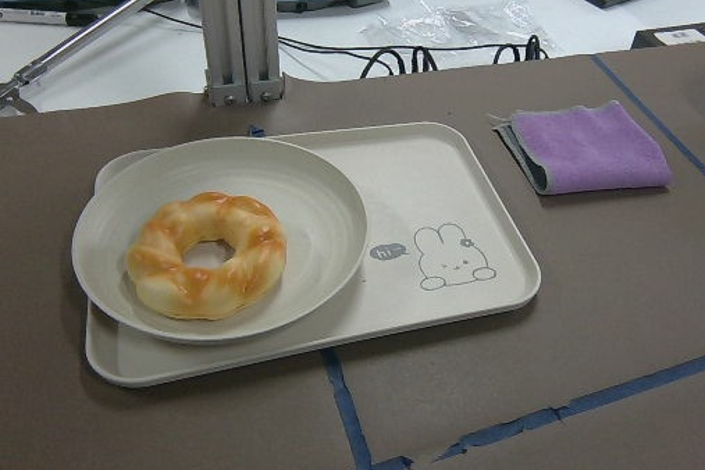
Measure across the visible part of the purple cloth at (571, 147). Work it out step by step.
Physical size: about 13.5 cm
Edges: (514, 152), (655, 141)
Size in pixels = sqrt((655 - 514)^2 + (152 - 141)^2) = 141 px
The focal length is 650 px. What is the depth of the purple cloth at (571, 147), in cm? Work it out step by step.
Distance from the camera = focal length * physical size / size in pixels = 650 * 13.5 / 141 = 62.2 cm
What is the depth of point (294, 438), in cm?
37.8
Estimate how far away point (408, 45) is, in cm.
93.7
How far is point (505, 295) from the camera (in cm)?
47.6
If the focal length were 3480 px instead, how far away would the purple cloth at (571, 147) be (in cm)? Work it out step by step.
Distance from the camera = focal length * physical size / size in pixels = 3480 * 13.5 / 141 = 333.2 cm
